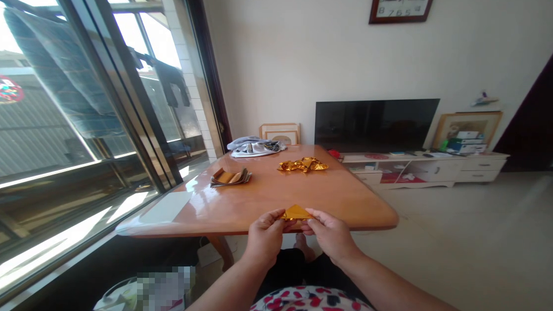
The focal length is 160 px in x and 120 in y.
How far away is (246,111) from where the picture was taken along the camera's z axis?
1.99m

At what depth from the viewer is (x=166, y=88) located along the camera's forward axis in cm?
259.1

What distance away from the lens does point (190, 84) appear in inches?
63.04

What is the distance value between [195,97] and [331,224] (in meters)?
1.89

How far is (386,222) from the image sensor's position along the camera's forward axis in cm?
39.9

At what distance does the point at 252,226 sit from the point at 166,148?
0.92 meters

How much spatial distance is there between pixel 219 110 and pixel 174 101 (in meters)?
1.53

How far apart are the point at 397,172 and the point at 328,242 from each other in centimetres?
209.5

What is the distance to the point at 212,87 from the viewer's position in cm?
155.3

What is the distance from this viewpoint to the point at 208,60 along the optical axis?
1.45m

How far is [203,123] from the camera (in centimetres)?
179.8

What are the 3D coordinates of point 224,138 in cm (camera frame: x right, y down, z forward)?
(-56.0, -24.7, 177.7)

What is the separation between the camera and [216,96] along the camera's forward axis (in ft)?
5.27

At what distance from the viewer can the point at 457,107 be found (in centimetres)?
167.1

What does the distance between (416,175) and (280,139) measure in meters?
1.77

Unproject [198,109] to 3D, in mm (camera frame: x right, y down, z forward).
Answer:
(-790, -618, 1702)

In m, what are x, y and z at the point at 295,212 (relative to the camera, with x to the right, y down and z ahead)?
(0.049, 0.187, 0.378)

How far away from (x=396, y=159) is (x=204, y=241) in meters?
2.10
